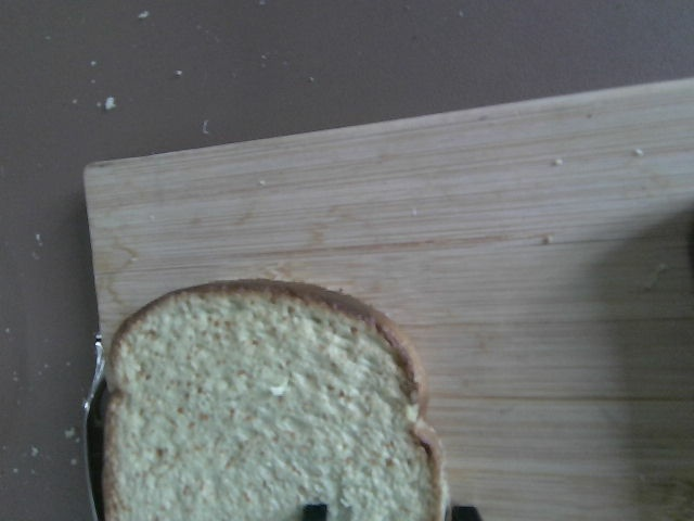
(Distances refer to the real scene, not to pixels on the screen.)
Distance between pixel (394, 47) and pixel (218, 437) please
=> 141 millimetres
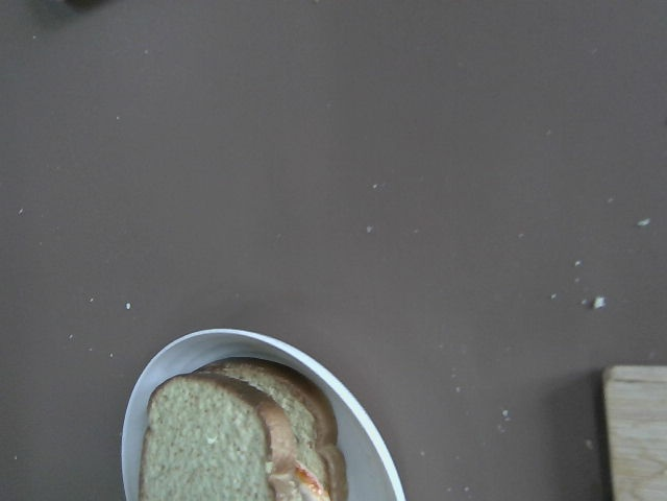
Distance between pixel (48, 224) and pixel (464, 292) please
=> 336 millimetres
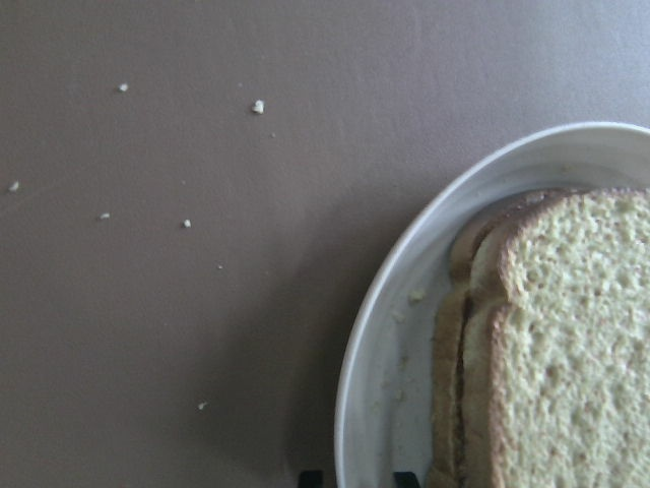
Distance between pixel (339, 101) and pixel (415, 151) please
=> 33 millimetres
